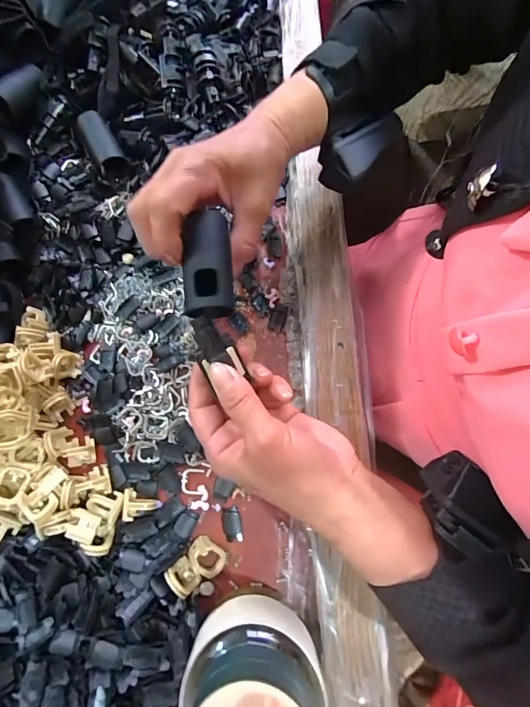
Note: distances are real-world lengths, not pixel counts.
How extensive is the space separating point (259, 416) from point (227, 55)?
0.368 m

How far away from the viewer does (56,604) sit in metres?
0.243

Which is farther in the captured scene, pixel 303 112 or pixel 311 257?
pixel 311 257

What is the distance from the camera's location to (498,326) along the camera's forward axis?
167 mm

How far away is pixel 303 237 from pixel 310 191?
5.0cm

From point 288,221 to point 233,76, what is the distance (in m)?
0.157

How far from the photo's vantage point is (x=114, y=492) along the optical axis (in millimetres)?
277

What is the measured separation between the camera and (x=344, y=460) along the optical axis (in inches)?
8.71

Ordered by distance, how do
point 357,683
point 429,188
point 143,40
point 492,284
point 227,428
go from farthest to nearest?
point 429,188 > point 143,40 > point 357,683 > point 227,428 > point 492,284

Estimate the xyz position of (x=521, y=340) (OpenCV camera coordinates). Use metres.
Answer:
(0.104, -0.006, 0.163)

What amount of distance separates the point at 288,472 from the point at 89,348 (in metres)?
0.218

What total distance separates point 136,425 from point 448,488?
8.72 inches

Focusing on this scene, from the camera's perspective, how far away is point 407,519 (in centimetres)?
21.7

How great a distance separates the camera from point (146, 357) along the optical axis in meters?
0.315

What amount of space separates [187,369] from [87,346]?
0.305ft

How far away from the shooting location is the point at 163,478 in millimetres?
296

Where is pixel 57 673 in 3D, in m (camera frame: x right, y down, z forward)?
(-0.129, 0.197, 0.230)

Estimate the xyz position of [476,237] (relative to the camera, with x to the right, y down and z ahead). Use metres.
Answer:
(0.099, -0.056, 0.185)

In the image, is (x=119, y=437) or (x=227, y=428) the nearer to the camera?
(x=227, y=428)

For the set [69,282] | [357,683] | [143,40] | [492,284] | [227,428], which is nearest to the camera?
[492,284]

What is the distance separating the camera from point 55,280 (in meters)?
0.321

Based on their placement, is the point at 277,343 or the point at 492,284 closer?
the point at 492,284

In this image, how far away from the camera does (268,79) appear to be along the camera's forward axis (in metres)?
0.369
